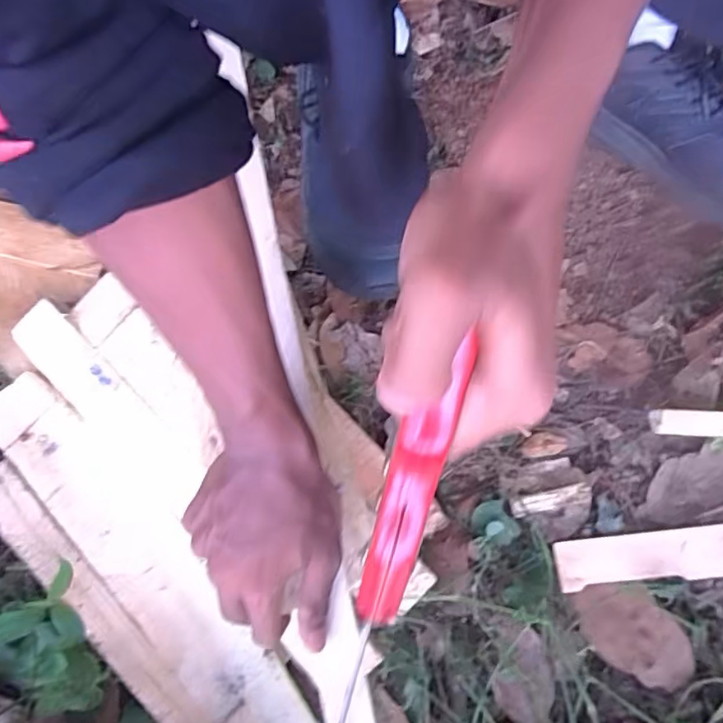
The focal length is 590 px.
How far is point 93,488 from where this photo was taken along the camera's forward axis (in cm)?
46.7

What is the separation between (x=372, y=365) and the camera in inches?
19.95

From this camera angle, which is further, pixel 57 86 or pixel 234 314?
pixel 234 314

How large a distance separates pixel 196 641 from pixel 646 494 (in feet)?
1.206

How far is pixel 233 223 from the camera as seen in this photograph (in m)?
0.271

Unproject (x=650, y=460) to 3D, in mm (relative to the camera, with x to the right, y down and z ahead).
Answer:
(235, 80, 476)

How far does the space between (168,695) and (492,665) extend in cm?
23.8

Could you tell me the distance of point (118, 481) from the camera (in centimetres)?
47.0

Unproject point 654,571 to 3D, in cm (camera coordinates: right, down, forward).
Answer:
(22.7, 16.3, 45.2)

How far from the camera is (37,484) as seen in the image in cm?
46.3

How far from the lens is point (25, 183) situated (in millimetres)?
228

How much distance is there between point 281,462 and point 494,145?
21.1 centimetres

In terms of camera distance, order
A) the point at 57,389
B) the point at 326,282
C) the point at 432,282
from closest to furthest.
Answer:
the point at 432,282 → the point at 57,389 → the point at 326,282

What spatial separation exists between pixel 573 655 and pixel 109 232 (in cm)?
41.8

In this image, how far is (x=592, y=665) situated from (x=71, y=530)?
16.09 inches

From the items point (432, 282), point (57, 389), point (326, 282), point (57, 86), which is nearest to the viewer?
point (432, 282)

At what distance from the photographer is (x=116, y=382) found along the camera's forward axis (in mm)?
473

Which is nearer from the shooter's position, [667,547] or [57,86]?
[57,86]

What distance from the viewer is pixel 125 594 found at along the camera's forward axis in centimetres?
44.7

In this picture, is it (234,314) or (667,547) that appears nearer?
(234,314)

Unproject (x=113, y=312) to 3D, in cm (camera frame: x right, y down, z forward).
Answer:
(-19.6, -3.9, 47.6)

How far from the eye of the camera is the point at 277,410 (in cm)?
32.2

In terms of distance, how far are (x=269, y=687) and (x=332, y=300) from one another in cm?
31.0
